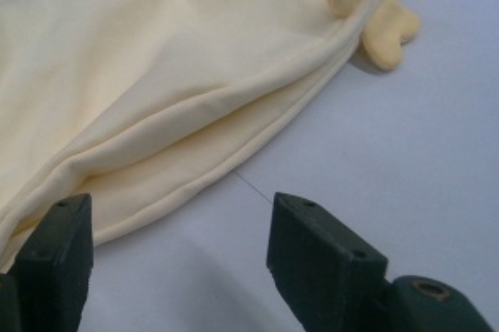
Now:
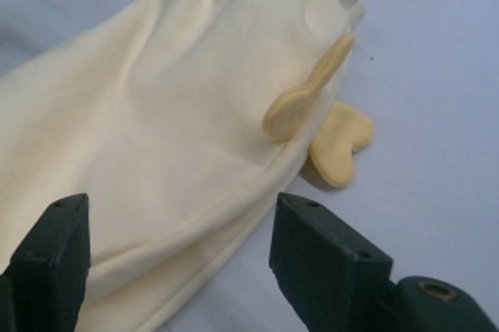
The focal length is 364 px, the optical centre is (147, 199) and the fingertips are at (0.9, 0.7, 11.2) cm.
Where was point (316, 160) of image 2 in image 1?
[367, 44]
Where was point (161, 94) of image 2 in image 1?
out of view
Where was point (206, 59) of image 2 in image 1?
out of view
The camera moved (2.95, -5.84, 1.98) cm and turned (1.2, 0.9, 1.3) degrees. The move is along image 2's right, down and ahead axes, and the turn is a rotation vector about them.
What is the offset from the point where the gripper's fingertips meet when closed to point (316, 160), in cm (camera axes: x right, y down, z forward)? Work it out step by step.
Same point in image 1: (367, 44)
Lens distortion: small
Without the rotation = (367, 44) rotated by (-1.2, -0.9, -1.3) degrees = (354, 50)
Parallax in y = 50 - 160 = -110 px
Pixels from centre = 50 - 199 = -149 px
Depth = (focal length * move down - pixels from centre * move ahead) / parallax = (364 * (-5.84) - (-149) * 1.98) / (-110) = (-2125.76 - (-295.02)) / (-110) = -1830.74 / (-110) = 16.6 cm
Right of the camera = (x - centre x) * depth / focal length = (316 - 147) * 16.6 / 364 = 7.7 cm
Down from the camera = (y - centre y) * depth / focal length = (160 - 199) * 16.6 / 364 = -1.8 cm
Offset = (right, down, depth) - fingertips = (7.7, -1.8, 16.6) - (0.9, 0.7, 11.2) = (6.8, -2.5, 5.4) cm
Is that point where the fingertips would close? no
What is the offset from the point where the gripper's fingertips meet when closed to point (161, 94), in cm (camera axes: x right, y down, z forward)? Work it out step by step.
Same point in image 1: out of view, so can't triangulate
Depth: about 18.7 cm
Right of the camera = (x - centre x) * depth / focal length = (161 - 147) * 18.7 / 364 = 0.7 cm
Down from the camera = (y - centre y) * depth / focal length = (94 - 199) * 18.7 / 364 = -5.4 cm
Offset = (right, down, depth) - fingertips = (0.7, -5.4, 18.7) - (0.9, 0.7, 11.2) = (-0.2, -6.1, 7.5) cm
Is that point where the fingertips would close? no
